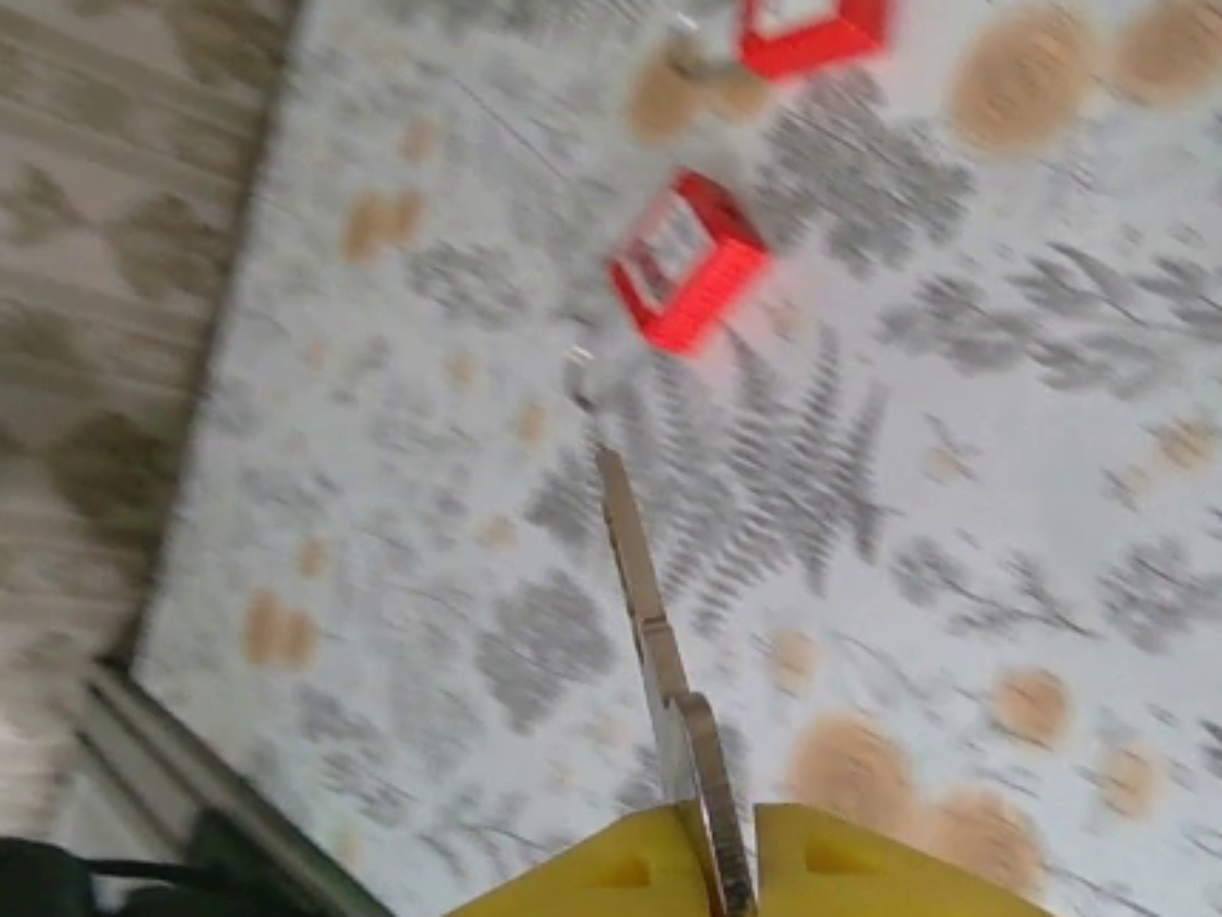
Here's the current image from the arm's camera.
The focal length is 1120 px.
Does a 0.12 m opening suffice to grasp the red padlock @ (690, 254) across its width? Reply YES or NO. YES
